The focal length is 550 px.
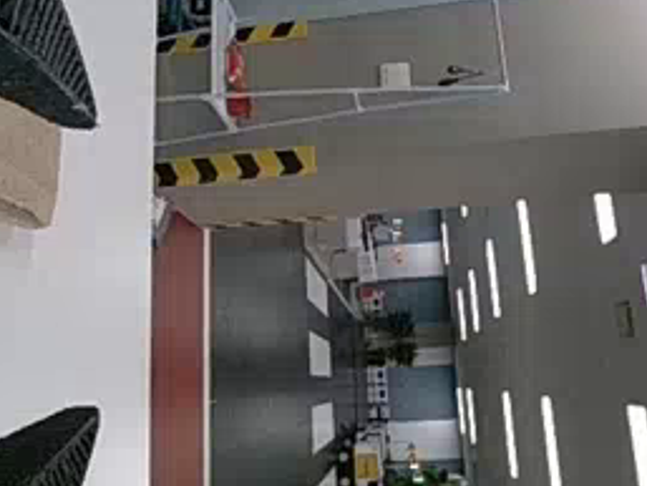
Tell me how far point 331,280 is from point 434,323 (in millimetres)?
3106

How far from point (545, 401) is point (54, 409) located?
264.77 inches

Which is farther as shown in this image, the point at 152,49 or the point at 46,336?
the point at 152,49

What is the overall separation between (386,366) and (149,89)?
10.701 m

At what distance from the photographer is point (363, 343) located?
11108 mm

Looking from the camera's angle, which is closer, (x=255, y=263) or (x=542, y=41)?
(x=542, y=41)

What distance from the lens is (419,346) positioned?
35.622 feet

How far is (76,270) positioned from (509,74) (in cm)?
222.1

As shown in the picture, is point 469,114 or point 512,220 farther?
point 512,220

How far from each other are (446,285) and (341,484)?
447.8 cm

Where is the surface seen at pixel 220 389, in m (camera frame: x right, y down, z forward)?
(-0.642, 0.909, 3.349)

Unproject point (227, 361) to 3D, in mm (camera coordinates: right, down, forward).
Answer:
(-629, 779, 3550)

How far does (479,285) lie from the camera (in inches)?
367.93

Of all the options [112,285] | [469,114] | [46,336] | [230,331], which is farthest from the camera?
[230,331]

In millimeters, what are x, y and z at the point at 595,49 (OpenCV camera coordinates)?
(1129, -804, 2308)

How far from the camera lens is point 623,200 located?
385.2 centimetres

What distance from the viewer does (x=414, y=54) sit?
8.017ft

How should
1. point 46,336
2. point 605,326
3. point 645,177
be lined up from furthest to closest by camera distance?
1. point 605,326
2. point 645,177
3. point 46,336

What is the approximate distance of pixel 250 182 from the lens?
8.460 ft

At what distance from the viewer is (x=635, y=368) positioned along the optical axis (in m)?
3.848

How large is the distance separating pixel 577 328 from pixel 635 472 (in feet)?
4.574

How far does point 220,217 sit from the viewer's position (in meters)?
3.019

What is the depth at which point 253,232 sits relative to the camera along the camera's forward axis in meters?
4.507
